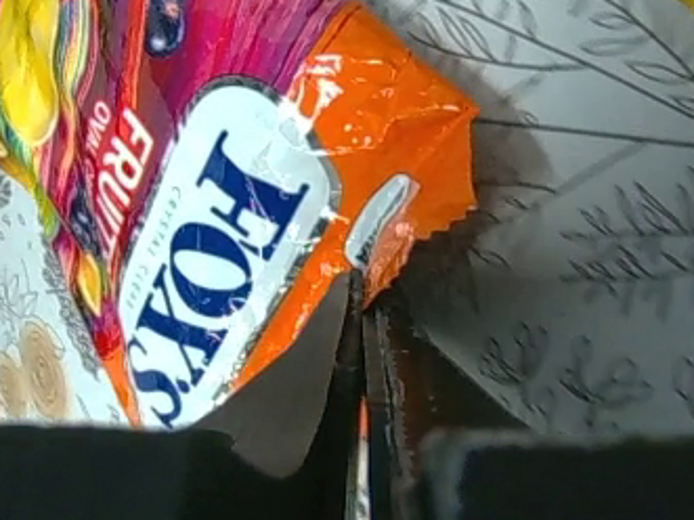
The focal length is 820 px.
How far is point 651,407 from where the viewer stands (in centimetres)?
11.7

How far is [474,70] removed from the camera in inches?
5.03

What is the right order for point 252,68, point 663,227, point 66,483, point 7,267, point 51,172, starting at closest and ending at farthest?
point 66,483
point 663,227
point 252,68
point 51,172
point 7,267

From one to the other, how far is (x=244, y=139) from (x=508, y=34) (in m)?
0.049

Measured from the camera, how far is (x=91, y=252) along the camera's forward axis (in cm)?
18.8

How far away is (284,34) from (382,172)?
0.028 meters

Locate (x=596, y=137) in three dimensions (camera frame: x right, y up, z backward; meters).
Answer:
(0.035, 0.017, -0.114)

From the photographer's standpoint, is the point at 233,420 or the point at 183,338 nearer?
the point at 233,420

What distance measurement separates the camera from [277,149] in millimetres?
138

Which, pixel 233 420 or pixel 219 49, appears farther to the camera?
pixel 219 49

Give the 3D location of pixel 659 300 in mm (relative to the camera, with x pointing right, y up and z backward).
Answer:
(43, -6, -112)

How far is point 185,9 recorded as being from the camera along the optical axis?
0.143 metres

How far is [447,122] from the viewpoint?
124 mm

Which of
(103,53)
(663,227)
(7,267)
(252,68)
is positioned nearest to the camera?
(663,227)

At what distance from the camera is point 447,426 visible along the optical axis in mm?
81

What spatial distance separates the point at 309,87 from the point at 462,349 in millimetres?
51

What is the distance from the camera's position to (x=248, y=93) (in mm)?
138

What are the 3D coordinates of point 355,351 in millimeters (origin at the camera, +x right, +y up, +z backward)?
(1, -12, -110)

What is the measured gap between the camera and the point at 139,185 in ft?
0.534

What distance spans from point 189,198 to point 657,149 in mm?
85

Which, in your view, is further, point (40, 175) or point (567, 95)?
point (40, 175)

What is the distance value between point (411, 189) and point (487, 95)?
19 mm

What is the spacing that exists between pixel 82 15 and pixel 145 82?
0.075 feet
